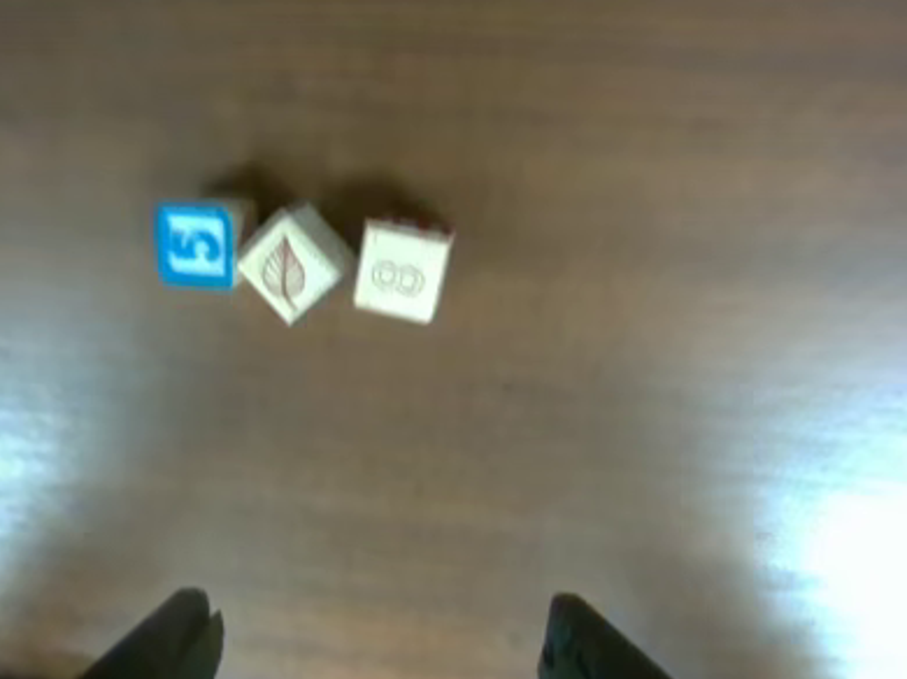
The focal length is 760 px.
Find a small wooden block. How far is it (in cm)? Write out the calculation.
Position in the image: (296, 261)
Edges: (260, 291), (329, 228)
Size in the image = sqrt((329 - 260)**2 + (291 - 228)**2) = 93 px
Real size ~ 3.8 cm
Depth = focal length * real size / size in the image = 760 * 3.8 / 93 = 31.1 cm
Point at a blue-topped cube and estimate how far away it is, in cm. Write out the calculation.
Position in the image: (198, 226)
Edges: (201, 203), (201, 287)
Size in the image = 287 - 203 = 84 px
Real size ~ 3.4 cm
Depth = focal length * real size / size in the image = 760 * 3.4 / 84 = 30.8 cm
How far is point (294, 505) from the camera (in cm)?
36.5
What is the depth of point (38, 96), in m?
0.327
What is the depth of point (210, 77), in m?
0.311
